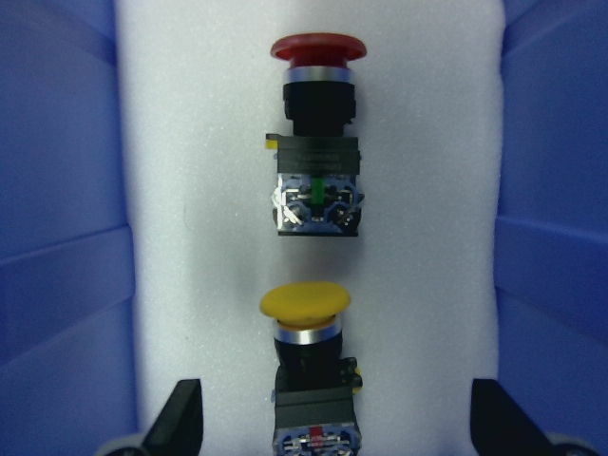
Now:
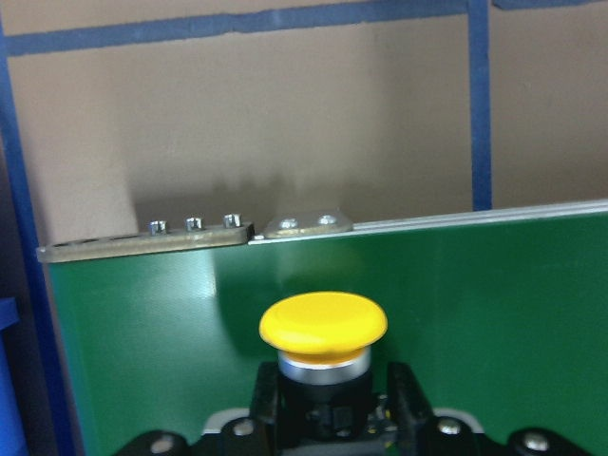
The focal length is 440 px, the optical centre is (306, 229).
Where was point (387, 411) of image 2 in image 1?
on the gripper
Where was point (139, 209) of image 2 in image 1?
out of view
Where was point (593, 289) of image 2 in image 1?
out of view
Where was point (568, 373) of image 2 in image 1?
out of view
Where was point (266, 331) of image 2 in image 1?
moved
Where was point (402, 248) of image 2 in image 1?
out of view
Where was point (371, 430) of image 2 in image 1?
moved
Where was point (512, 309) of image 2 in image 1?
out of view
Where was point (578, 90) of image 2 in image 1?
out of view
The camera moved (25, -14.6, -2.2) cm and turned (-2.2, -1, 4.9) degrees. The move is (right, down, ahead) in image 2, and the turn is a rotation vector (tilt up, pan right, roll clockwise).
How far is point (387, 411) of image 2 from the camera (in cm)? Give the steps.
Same point in image 1: it moves with the camera, so can't triangulate
Estimated depth: about 14.3 cm
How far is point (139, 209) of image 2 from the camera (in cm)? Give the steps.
Same point in image 1: out of view, so can't triangulate
Estimated depth: about 23.0 cm
